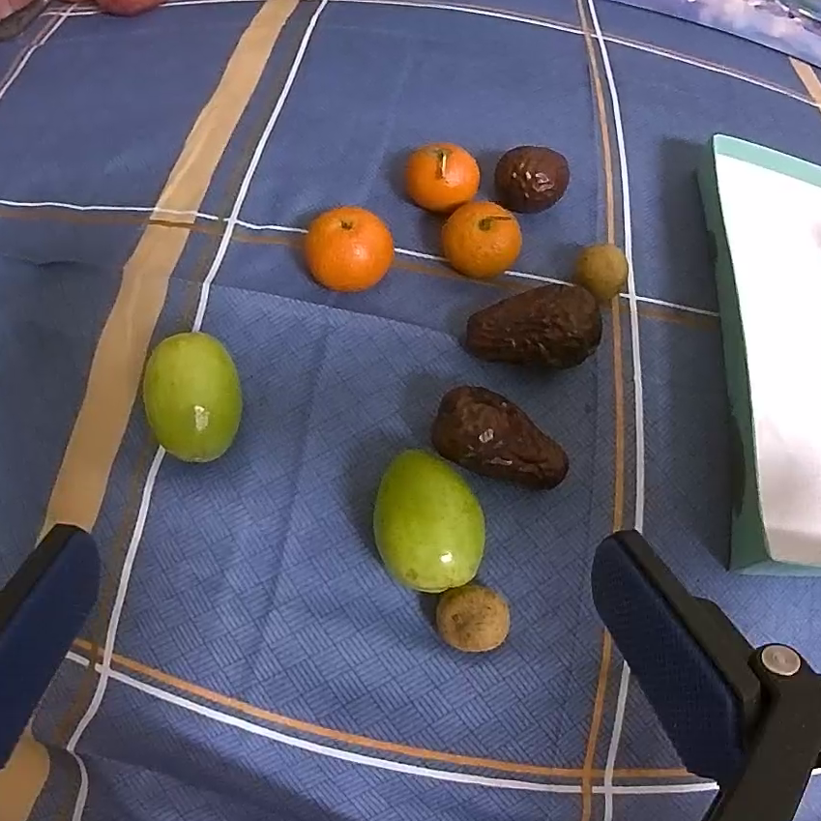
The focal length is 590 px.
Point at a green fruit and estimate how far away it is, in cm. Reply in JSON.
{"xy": [429, 528], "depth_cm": 19.3}
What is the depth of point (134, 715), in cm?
19.2
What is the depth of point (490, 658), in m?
0.197
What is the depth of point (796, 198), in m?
0.281
